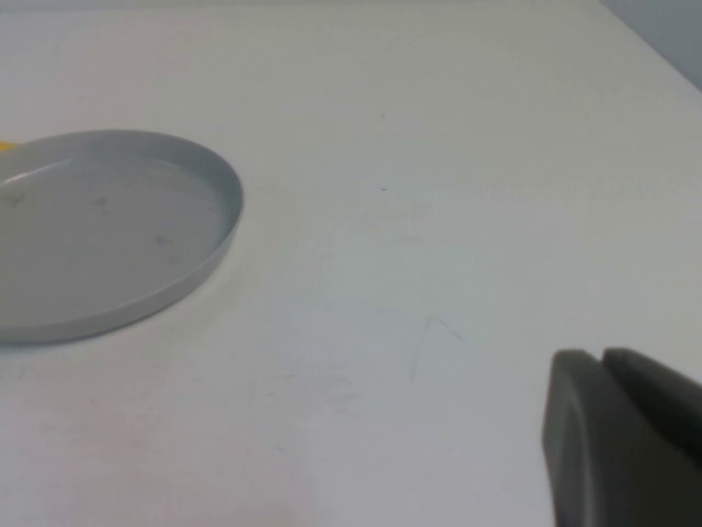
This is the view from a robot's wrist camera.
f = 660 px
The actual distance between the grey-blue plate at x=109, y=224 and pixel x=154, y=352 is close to 118mm.
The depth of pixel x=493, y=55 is 643mm.
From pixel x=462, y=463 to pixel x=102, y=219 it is 261mm.
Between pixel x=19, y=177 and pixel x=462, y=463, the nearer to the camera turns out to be pixel x=462, y=463.
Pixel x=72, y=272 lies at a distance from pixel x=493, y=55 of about 453mm.
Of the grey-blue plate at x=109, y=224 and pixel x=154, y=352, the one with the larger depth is the grey-blue plate at x=109, y=224.
